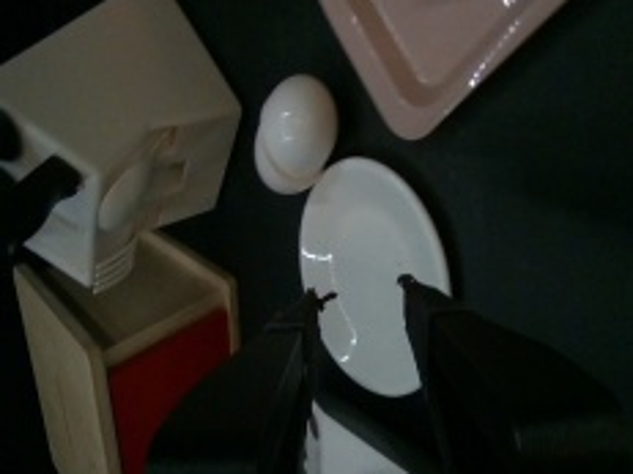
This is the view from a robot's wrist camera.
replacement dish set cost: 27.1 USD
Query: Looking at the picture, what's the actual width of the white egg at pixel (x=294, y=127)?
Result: 0.041 meters.
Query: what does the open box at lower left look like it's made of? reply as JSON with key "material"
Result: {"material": "wood"}
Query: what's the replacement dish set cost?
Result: The replacement dish set costs 27.1 USD.
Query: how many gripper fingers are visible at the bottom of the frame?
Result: There are two gripper fingers visible.
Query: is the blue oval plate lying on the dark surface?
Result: The oval plate is white, not blue.
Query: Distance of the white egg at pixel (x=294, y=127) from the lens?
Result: 0.208 meters.
